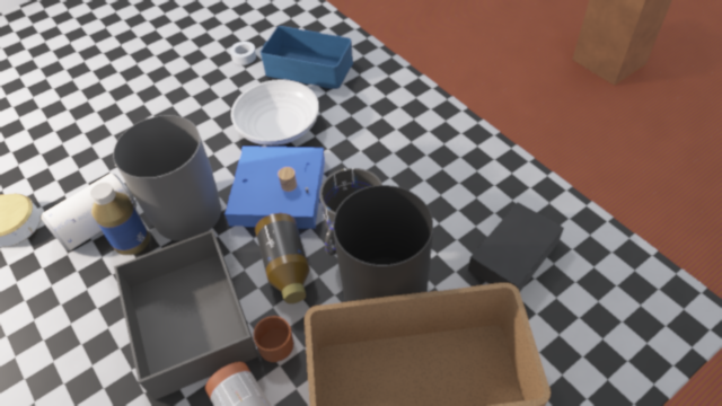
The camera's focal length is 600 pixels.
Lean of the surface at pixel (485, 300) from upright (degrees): 0°
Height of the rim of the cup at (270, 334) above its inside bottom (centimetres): 3.3 centimetres
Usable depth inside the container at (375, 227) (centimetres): 16.2 centimetres
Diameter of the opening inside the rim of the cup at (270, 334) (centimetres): 4.5 centimetres
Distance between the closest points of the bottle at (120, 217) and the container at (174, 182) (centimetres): 0.6 centimetres
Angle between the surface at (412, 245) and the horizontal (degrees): 89°
